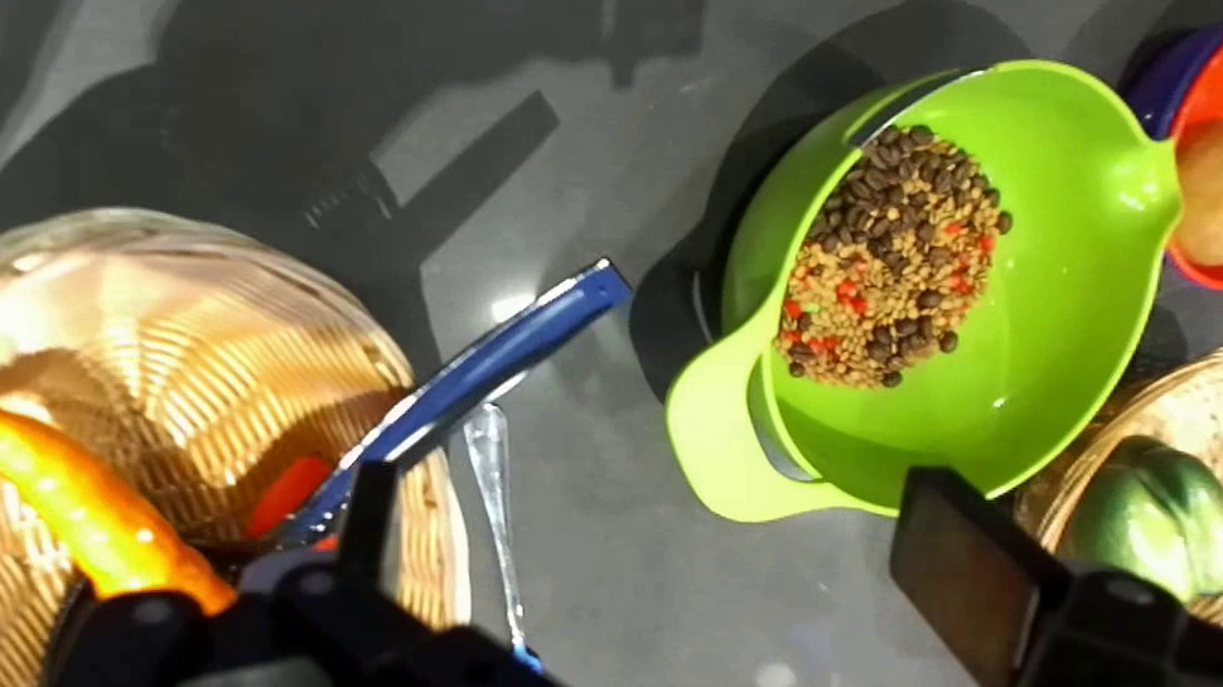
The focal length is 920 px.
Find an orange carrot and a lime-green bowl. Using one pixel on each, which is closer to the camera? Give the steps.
Orange carrot: pixel (80, 501), depth: about 24.6 cm
Lime-green bowl: pixel (1052, 274), depth: about 43.0 cm
Depths: 24.6 < 43.0
Answer: orange carrot
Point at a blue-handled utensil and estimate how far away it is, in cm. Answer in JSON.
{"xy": [496, 357], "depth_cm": 25.7}
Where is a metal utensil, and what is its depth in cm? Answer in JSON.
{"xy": [496, 501], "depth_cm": 43.8}
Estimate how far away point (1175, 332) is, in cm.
53.6
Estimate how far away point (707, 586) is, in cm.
49.5
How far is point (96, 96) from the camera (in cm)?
33.6
